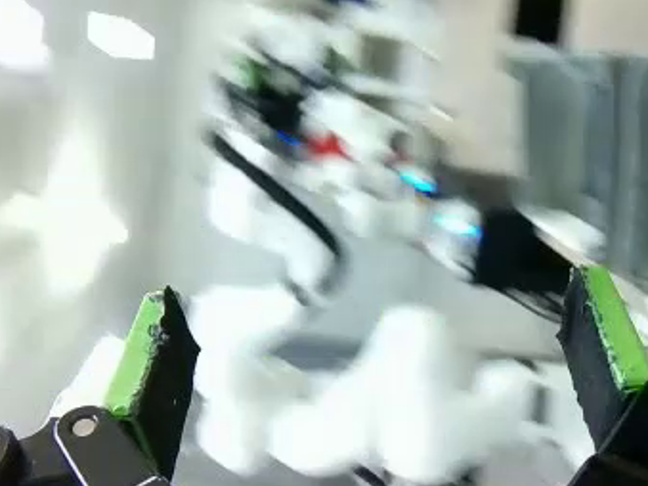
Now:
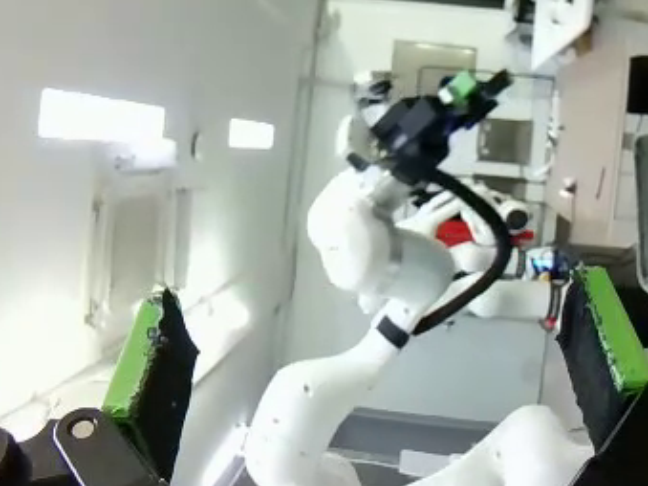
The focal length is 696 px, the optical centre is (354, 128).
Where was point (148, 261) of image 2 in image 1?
[16, 169]
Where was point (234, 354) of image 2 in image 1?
[108, 273]
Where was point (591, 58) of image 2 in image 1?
out of view
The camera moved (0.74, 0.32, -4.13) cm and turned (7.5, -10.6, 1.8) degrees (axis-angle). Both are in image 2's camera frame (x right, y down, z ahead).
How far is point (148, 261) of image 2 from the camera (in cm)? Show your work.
Same point in image 1: (16, 169)
Lens distortion: too large to triangulate
Estimated depth ~ 325.2 cm
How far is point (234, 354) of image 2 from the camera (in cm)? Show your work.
Same point in image 1: (108, 273)
Lens distortion: too large to triangulate
Estimated depth ~ 469.3 cm
